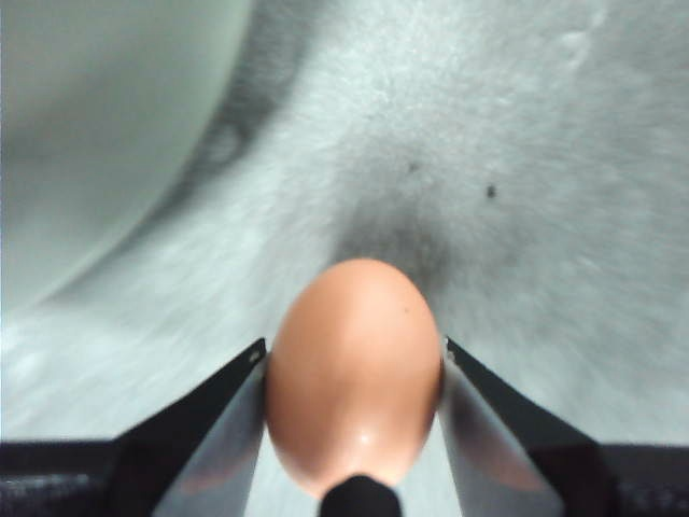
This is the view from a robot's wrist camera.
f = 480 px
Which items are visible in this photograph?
The photograph shows a brown egg, the gripper's dark and translucent fingers, and part of a pale, rounded object.
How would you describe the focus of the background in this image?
The background appears soft and blurred.
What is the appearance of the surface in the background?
A mottled grey surface with dark specks
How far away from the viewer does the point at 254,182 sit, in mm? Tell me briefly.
The point at 254,182 sits about 156 mm away.
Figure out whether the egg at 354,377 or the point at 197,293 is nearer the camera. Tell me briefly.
It looks like the egg at 354,377 is nearer.
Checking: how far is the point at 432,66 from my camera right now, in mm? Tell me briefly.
Around 148 mm.
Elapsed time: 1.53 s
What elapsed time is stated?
The stated elapsed time is 1.53 s.
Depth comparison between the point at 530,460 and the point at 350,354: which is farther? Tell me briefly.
The point at 350,354 is more distant.
